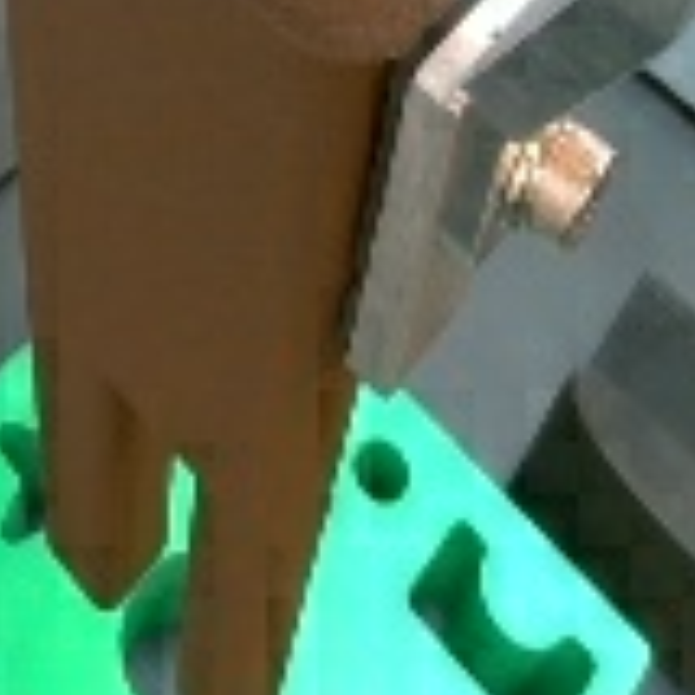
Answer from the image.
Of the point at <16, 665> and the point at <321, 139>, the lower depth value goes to the point at <321, 139>.
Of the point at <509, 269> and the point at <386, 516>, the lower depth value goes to the point at <386, 516>.
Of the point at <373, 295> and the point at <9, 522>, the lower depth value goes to the point at <373, 295>.
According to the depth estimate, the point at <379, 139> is 125 millimetres from the camera.
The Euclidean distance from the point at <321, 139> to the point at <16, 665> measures 257 millimetres.
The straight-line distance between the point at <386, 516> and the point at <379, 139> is 275 millimetres.
